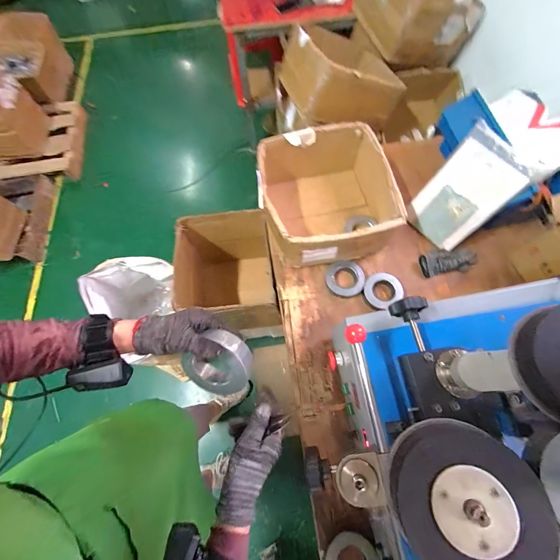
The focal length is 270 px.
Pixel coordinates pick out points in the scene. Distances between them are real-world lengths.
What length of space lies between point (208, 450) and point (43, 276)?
1299 millimetres

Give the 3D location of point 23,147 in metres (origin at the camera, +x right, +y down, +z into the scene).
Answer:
(-1.457, -0.751, 1.539)

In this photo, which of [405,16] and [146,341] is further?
[405,16]

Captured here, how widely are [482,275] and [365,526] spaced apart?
2.222ft

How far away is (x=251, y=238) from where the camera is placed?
0.985 meters

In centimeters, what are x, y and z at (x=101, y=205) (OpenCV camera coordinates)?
(-112.9, -47.1, 171.3)

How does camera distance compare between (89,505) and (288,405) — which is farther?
(288,405)

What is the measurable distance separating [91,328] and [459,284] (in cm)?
84.1

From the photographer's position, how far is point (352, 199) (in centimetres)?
86.4

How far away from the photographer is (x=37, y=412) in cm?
113.8

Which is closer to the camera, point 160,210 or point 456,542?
point 456,542

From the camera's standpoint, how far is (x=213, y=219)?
87.8 centimetres

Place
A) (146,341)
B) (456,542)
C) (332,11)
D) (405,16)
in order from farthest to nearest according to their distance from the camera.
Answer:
1. (332,11)
2. (405,16)
3. (146,341)
4. (456,542)

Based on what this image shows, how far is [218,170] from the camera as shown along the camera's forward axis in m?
1.899

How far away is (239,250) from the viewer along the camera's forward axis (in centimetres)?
105.2

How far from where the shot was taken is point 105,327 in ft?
1.183

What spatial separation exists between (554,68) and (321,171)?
2.968ft

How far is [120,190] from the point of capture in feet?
5.864

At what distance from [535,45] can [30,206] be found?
7.799 ft

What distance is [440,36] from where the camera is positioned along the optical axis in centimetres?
93.5

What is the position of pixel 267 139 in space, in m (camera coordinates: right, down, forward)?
(-0.034, -0.377, 0.729)

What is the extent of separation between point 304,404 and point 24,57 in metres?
2.658

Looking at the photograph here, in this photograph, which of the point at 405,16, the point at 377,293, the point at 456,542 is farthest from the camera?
the point at 405,16
